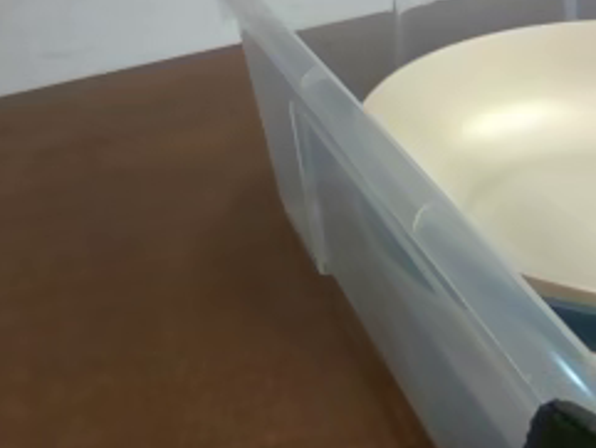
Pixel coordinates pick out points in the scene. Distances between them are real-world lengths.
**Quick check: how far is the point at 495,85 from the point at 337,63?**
7.9 centimetres

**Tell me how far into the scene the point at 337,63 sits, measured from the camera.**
42.1 centimetres

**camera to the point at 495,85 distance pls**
39.2 centimetres

